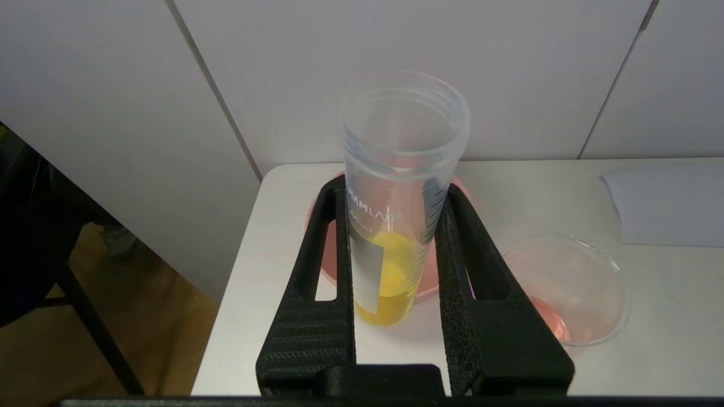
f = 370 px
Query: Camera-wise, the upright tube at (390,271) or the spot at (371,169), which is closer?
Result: The spot at (371,169)
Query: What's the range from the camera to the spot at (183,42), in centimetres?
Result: 34.5 cm
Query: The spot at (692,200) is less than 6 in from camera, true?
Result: No
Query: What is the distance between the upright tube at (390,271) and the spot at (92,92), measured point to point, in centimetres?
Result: 46.2 cm
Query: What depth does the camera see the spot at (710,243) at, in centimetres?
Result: 34.0 cm
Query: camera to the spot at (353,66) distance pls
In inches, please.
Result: 13.9 in
